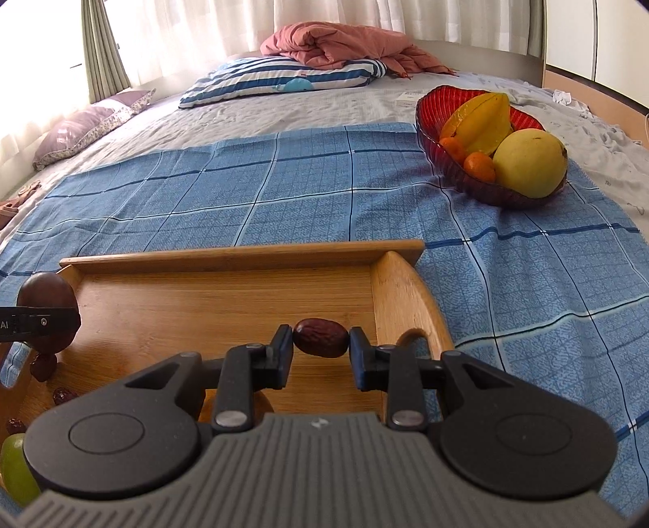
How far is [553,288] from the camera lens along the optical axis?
0.194 metres

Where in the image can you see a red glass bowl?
(479, 185)

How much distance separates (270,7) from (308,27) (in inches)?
23.83

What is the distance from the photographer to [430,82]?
2.824 ft

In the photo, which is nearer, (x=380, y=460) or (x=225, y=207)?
(x=380, y=460)

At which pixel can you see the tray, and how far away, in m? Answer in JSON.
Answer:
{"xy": [227, 301], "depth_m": 0.217}

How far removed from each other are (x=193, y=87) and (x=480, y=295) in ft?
3.791

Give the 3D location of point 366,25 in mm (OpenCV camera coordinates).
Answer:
(215, -1101, 1111)

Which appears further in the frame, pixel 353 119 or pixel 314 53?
pixel 314 53

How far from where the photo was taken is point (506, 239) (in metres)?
0.247

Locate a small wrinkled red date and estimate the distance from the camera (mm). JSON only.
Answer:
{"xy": [321, 337], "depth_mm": 128}

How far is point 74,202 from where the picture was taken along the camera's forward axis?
409 mm

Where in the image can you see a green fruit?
[14,473]

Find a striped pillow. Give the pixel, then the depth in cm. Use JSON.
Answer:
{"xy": [284, 79], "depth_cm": 82.5}

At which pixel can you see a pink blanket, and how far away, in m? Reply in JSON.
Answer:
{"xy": [345, 43], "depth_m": 0.780}

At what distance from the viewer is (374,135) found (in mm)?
435

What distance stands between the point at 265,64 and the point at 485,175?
2.918 ft

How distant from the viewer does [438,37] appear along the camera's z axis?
109.4 cm

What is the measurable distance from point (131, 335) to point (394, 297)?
0.199 m

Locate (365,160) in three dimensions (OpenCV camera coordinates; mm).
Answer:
(58, -129, 383)

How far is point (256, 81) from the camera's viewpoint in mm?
840

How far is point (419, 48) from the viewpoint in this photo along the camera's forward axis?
44.83 inches

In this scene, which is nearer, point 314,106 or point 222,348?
point 222,348
